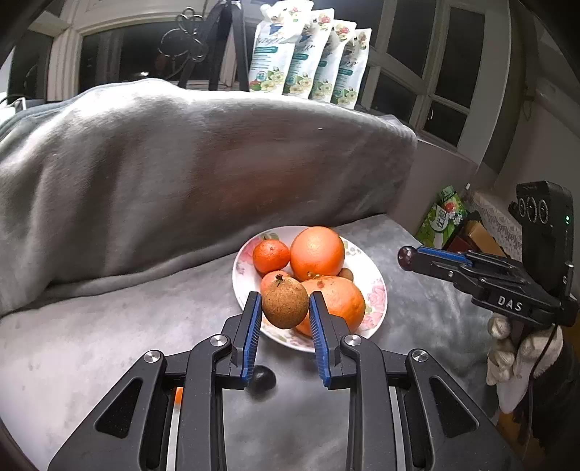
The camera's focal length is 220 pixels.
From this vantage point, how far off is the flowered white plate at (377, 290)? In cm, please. 24.5 cm.
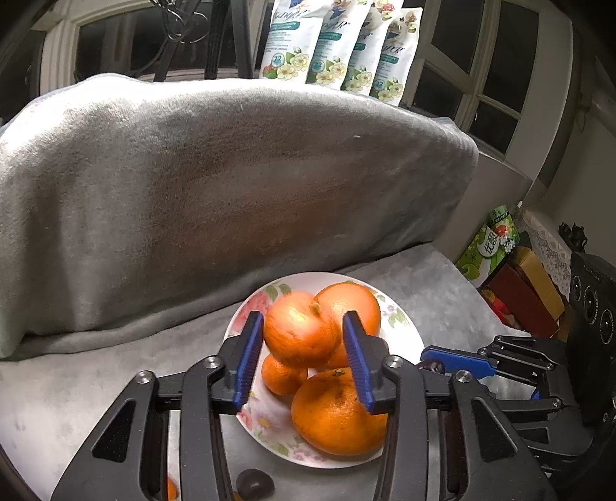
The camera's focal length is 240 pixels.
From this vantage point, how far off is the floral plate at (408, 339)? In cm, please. 20.0 cm.
